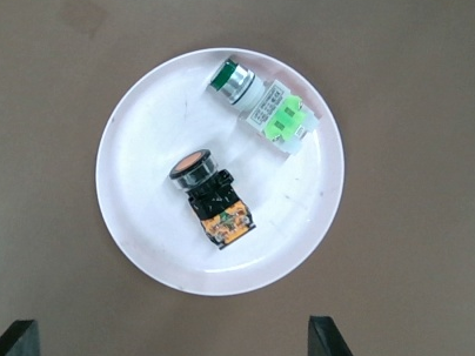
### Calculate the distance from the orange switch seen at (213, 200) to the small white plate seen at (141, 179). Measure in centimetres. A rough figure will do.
It's about 6 cm.

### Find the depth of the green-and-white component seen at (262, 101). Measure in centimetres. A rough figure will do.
Looks like 32 cm.

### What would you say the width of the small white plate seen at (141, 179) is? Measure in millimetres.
188 mm, roughly.

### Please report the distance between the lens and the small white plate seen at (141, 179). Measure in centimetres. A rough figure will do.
The depth is 34 cm.

